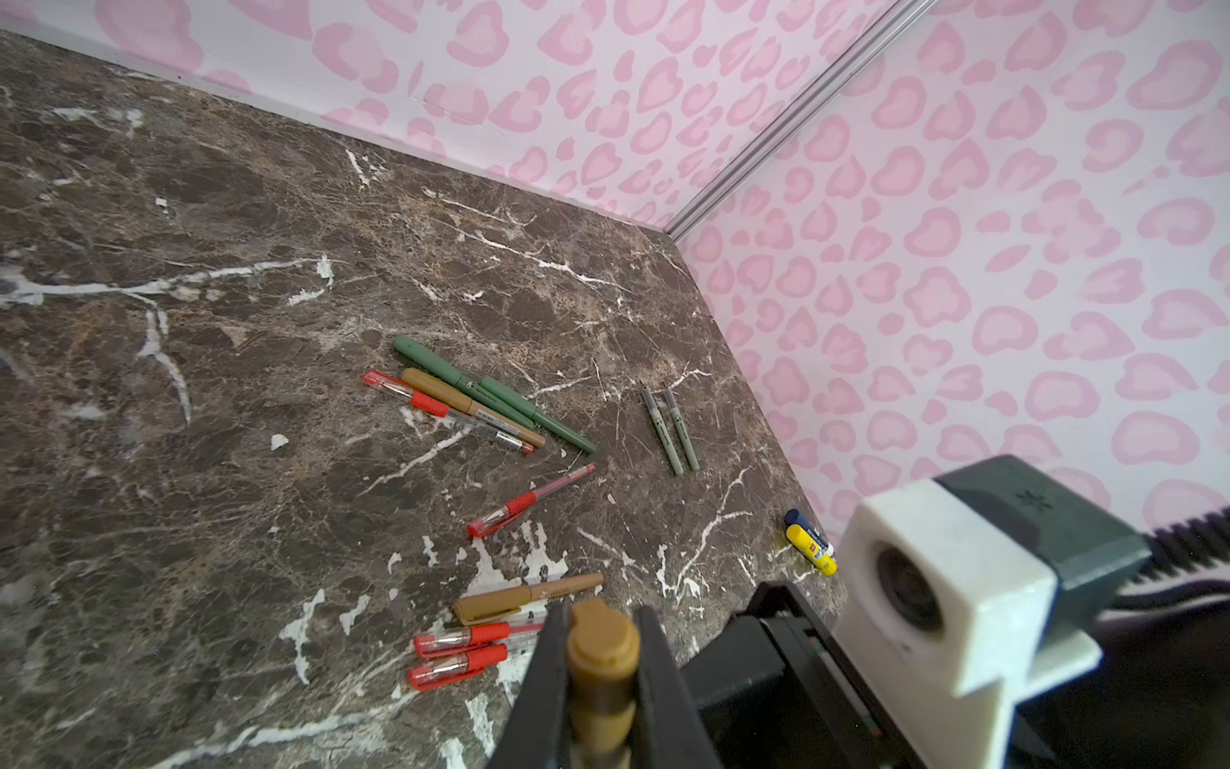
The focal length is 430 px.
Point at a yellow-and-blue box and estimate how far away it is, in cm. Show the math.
Position in the image: (808, 550)
Edges: (785, 514), (835, 573)
Size in the image = √((835 − 785)² + (573 − 514)²) = 77 px
Physical size ≈ 12.6 cm
Distance from the camera = focal length × physical size / size in the image = 430 × 12.6 / 77 = 70.4 cm
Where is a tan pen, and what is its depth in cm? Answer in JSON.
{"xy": [521, 595], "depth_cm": 32.3}
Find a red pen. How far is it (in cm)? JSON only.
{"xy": [531, 499], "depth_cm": 36.6}
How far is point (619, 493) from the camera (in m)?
0.46
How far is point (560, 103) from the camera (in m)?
0.55
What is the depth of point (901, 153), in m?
0.69
